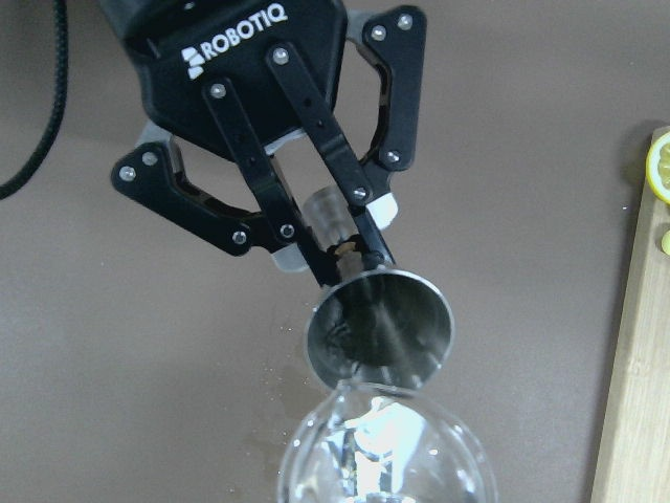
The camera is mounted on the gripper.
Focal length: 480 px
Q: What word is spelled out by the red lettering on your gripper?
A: The lettering is white, not red, and it spells ROBOTIQ.
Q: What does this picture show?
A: It shows a black robot gripper with a metal cup at its fingers, beside a clear container on a plain tabletop, with part of a wooden board at the right.
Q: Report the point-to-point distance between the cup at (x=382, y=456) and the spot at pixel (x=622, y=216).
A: about 13.9 inches
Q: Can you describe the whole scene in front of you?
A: A black gripper reaches in from the top left, with its fingers at a shiny metal cup that is tipped toward a clear, transparent container at the bottom of the view. They are over a plain grey-brown tabletop. At the right edge is part of a light wooden board with yellow citrus pieces on it.
